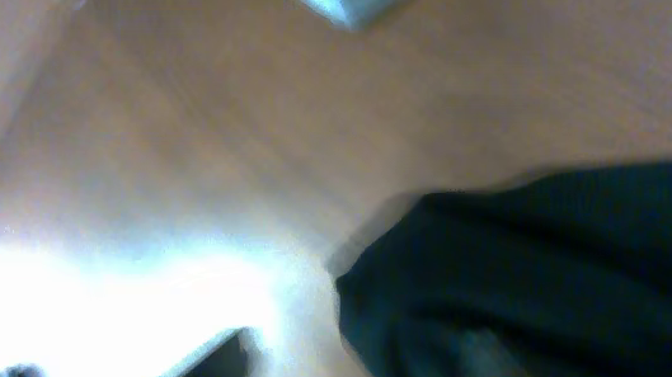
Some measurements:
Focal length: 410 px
the large plain black fabric garment at pixel x=558, y=300 left/right of gripper: right
the large plain black fabric garment at pixel x=558, y=300 offset from the gripper tips along pointing direction: 9.4 centimetres
